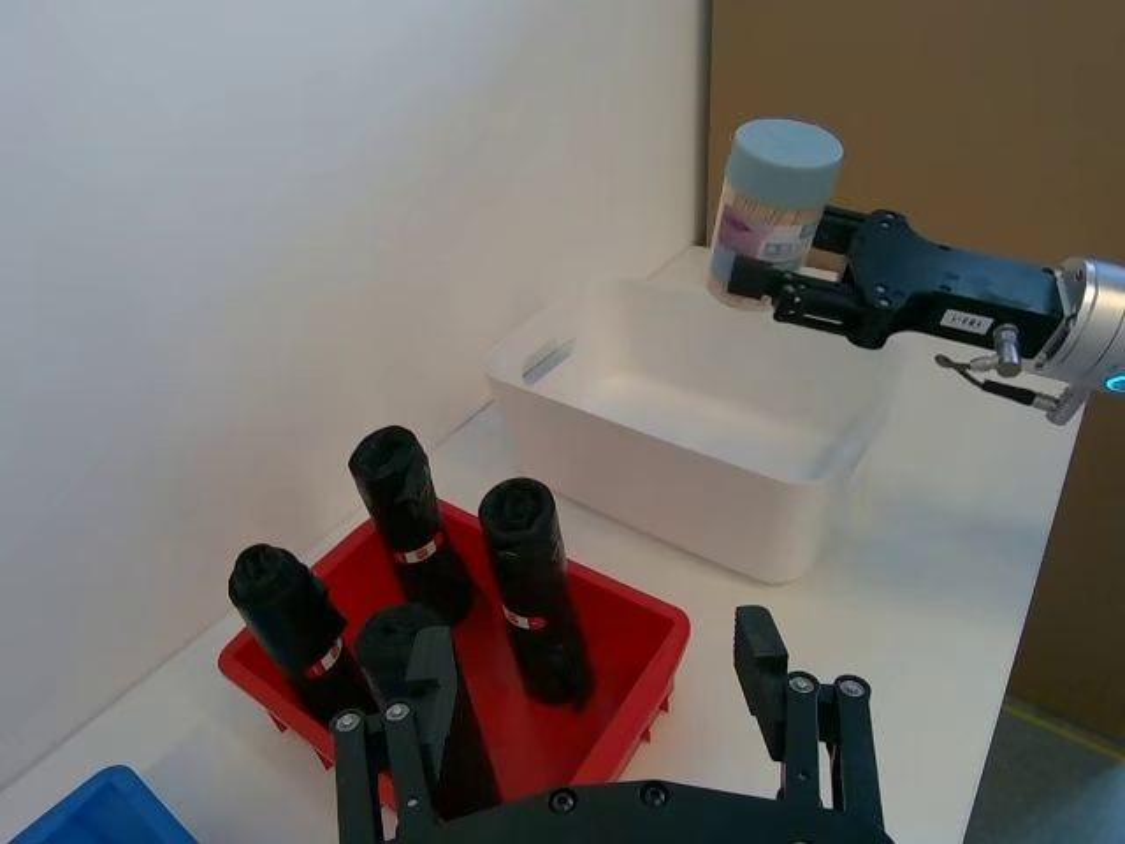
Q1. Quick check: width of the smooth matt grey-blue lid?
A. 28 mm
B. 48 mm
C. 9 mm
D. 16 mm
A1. B

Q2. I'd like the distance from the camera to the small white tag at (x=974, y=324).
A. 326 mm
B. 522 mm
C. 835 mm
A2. A

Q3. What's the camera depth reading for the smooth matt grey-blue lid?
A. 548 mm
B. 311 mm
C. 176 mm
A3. B

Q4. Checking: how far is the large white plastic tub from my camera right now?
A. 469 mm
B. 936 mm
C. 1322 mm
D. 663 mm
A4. D

